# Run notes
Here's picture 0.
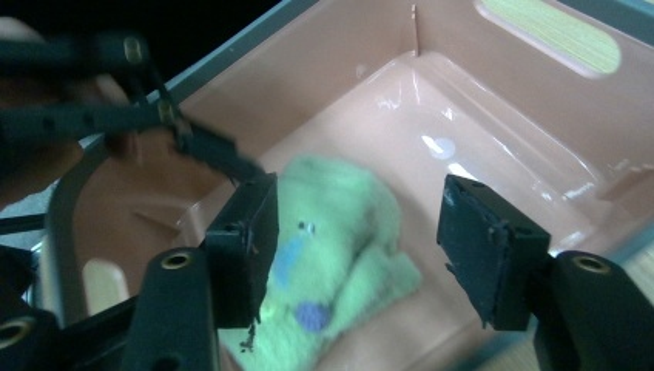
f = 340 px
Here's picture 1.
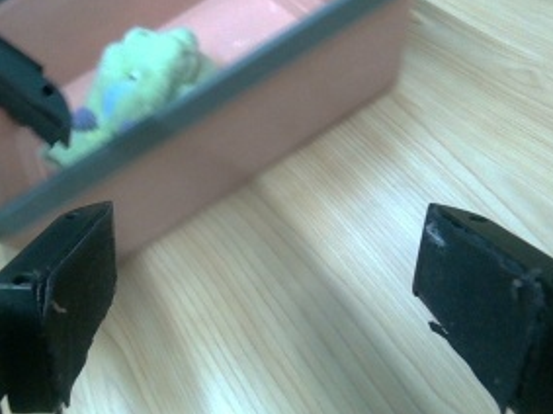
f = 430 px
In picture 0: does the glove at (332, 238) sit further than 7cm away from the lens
Yes.

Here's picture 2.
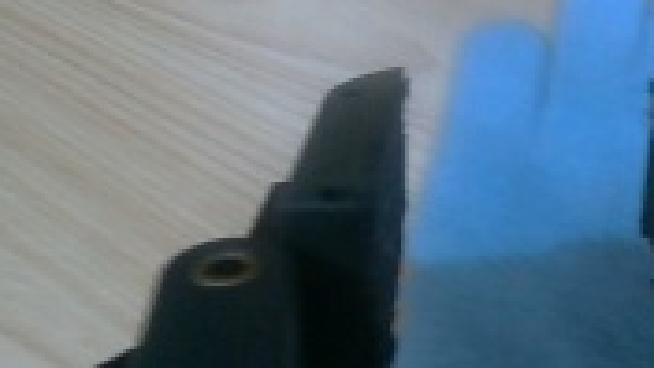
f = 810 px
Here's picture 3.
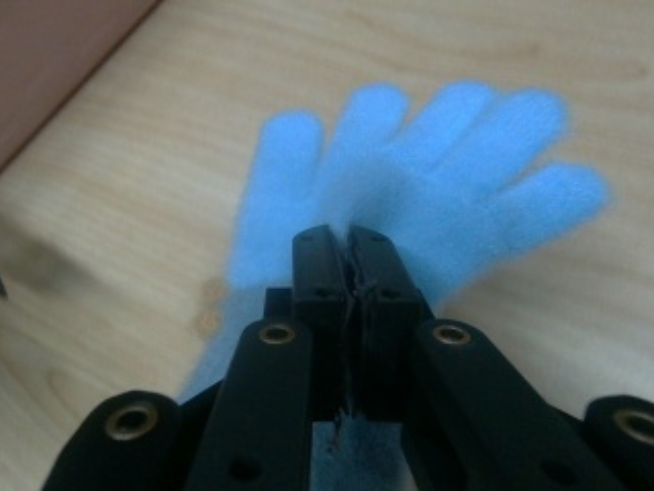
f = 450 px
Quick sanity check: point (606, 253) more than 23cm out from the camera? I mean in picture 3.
No.

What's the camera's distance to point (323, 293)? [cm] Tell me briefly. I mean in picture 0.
The z-distance from the camera to point (323, 293) is 15.4cm.

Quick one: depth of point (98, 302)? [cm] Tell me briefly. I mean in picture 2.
The distance between the lens and point (98, 302) is 18.0cm.

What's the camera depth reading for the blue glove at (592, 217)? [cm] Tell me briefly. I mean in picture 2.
The blue glove at (592, 217) lies at roughly 15.0cm from the camera.

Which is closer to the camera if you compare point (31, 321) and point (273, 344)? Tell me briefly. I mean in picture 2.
Looking at point (31, 321) and point (273, 344), the camera sits closer to point (273, 344).

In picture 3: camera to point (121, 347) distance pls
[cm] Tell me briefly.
Point (121, 347) lies at roughly 16.8cm from the camera.

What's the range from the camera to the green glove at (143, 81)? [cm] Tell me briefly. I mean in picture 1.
The green glove at (143, 81) lies at roughly 24.1cm from the camera.

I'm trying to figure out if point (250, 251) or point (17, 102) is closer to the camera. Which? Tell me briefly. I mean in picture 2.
In the depth comparison of point (250, 251) and point (17, 102), the closer one is point (250, 251).

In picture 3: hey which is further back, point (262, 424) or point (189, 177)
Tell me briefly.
Of point (262, 424) and point (189, 177), the one farther from the camera is point (189, 177).

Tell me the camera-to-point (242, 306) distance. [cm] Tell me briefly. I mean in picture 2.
Along the camera's viewing axis, point (242, 306) is 7.0cm out.

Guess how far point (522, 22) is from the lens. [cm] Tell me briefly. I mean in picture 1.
Measured from the camera, point (522, 22) is 27.7cm away.

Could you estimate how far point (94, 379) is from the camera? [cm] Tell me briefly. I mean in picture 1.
From where the picture was taken, point (94, 379) is about 20.9cm away.

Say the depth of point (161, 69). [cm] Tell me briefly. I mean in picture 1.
Looking through the camera, point (161, 69) is about 24.0cm away.

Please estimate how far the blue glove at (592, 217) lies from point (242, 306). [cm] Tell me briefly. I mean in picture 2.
Measured in 3D, the distance from the blue glove at (592, 217) to point (242, 306) is 9.9cm.

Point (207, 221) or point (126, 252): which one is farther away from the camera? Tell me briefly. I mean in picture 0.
As for point (207, 221) and point (126, 252), the farther away is point (207, 221).

